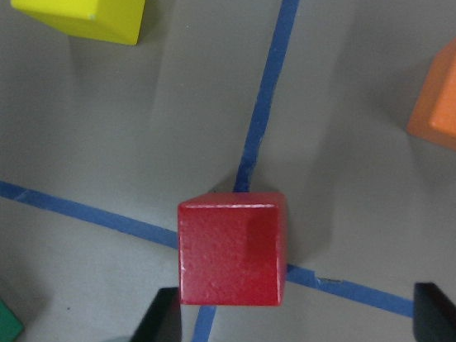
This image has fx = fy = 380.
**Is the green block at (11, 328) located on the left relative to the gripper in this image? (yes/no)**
Yes.

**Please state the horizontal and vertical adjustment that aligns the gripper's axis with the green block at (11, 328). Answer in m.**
Shift 0.17 m left and 0.06 m down.

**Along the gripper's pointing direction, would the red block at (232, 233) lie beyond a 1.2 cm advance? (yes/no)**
Yes.

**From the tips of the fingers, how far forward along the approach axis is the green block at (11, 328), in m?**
Roughly 0.07 m ahead of the tips.

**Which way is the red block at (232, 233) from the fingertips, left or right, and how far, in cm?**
About 3 cm left, I think.

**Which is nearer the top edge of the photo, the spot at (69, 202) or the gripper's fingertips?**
The spot at (69, 202) is closer to the top edge than the gripper's fingertips.

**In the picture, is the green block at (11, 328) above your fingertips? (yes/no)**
No.

